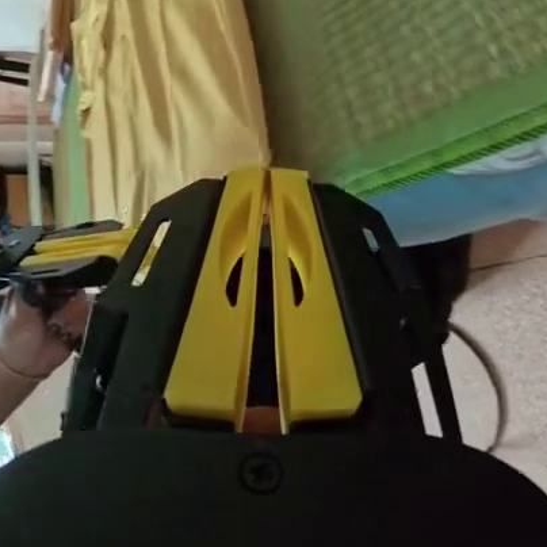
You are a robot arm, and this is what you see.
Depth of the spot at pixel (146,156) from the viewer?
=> 448 millimetres or so.
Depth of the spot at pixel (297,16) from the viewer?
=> 208 millimetres or so.
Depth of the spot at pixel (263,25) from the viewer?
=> 237 millimetres or so.
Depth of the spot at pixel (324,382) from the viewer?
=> 70 millimetres or so.
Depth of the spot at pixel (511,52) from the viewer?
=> 118 millimetres or so.
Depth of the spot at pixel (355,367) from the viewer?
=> 71 millimetres or so.
